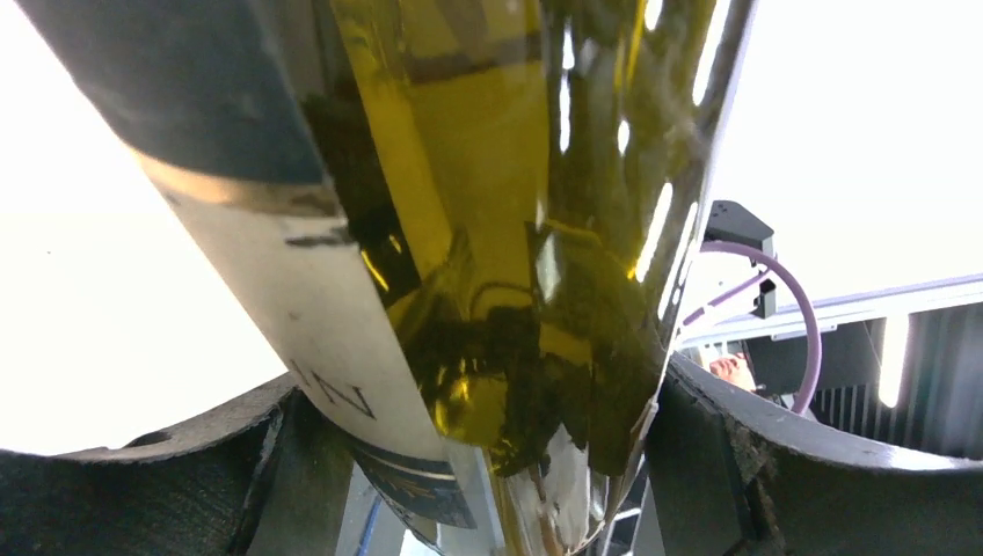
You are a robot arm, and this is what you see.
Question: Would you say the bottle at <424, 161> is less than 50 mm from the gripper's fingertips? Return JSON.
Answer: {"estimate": false}

